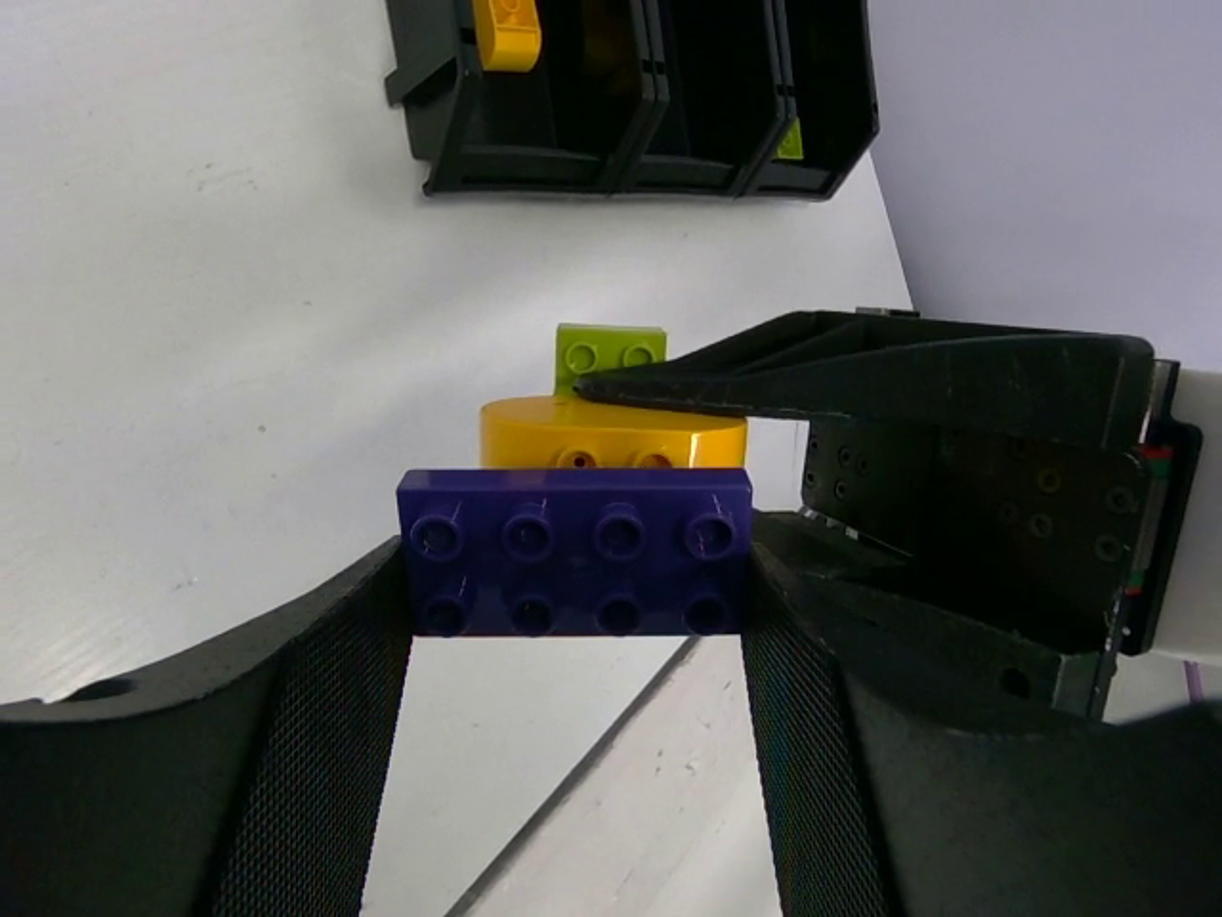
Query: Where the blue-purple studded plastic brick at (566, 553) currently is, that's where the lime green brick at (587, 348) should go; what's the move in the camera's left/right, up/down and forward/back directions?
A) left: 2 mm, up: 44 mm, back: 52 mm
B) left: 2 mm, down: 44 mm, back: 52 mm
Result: B
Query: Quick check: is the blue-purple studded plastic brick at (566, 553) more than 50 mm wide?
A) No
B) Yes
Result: A
